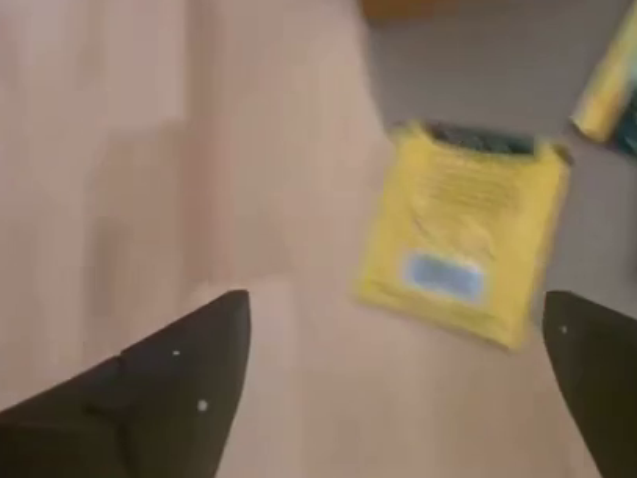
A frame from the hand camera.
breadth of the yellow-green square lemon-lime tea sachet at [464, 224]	0.063 meters
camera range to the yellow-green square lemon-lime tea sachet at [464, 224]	0.187 meters
